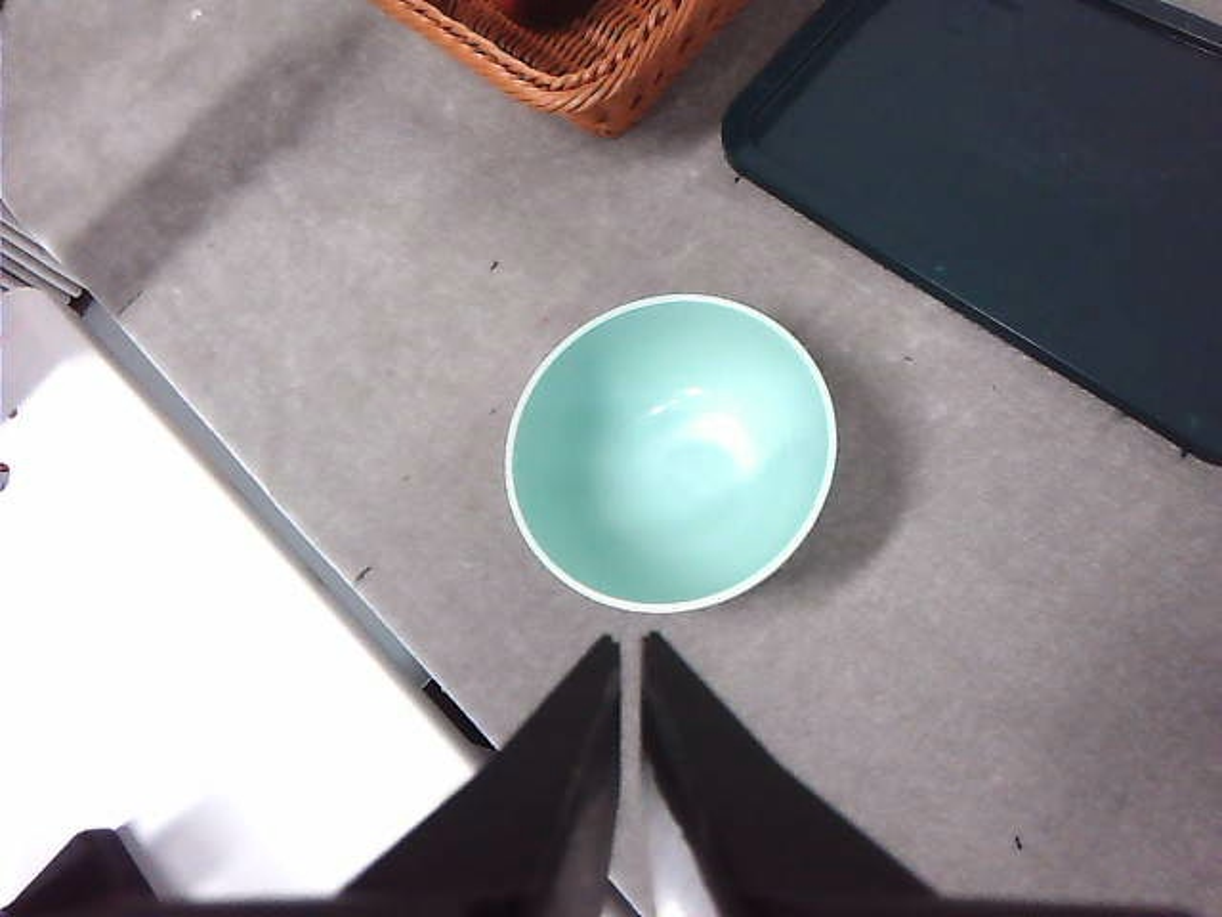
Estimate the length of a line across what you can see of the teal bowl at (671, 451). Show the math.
Actual span ≈ 11.9 cm
Edges: (505, 454), (835, 454)
Span in the image = 835 - 505 = 330 px
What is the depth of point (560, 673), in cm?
34.4
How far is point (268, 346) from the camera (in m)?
0.435
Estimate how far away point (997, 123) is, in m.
0.372
